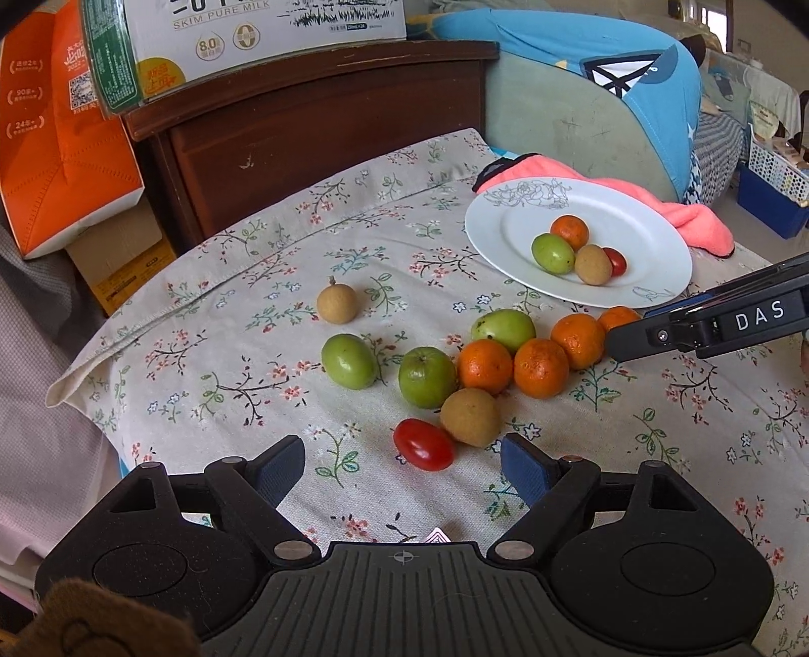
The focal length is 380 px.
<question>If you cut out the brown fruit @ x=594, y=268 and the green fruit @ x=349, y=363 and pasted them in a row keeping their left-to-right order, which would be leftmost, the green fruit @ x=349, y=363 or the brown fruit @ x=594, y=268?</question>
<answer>The green fruit.</answer>
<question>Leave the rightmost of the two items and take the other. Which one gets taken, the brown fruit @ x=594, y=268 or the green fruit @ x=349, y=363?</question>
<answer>The green fruit.</answer>
